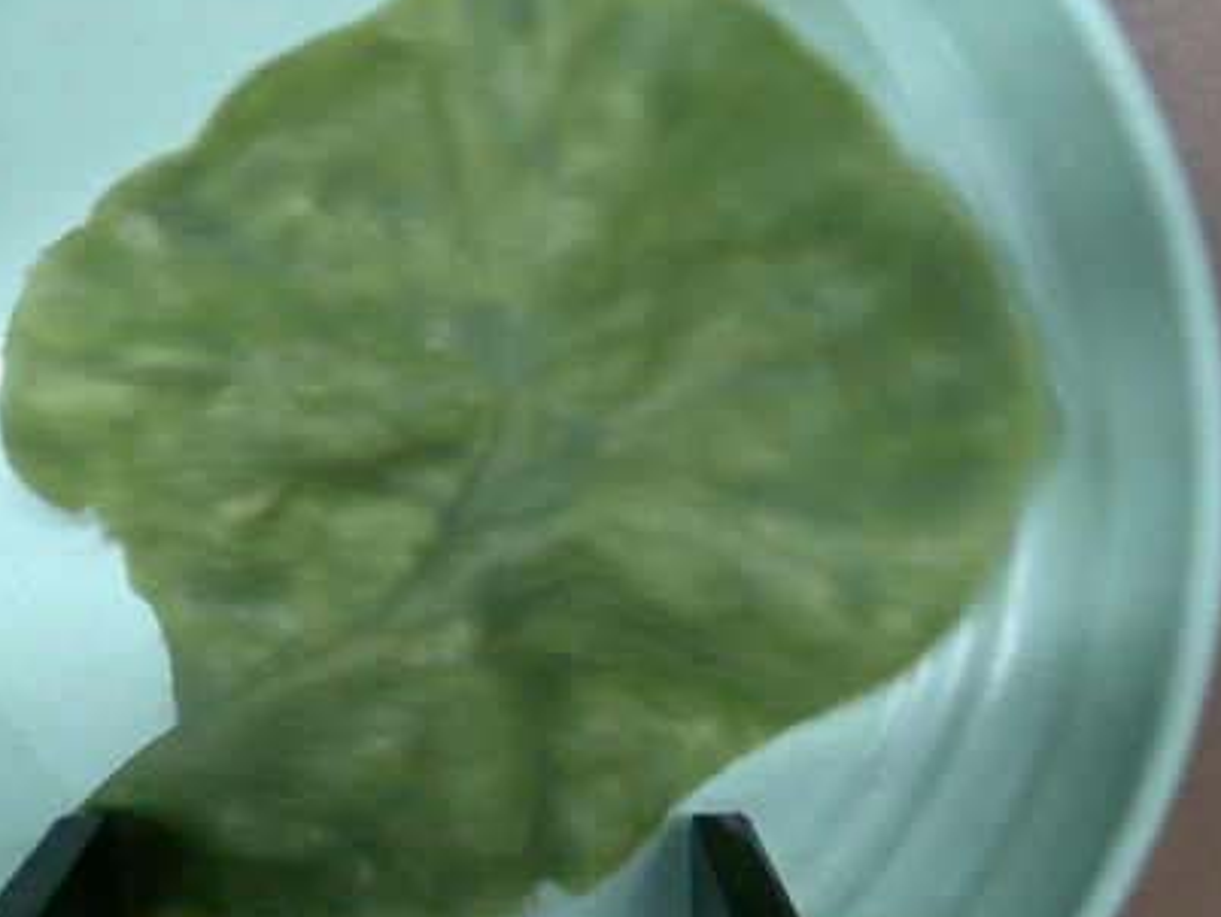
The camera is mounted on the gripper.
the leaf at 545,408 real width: 4.4 inches.
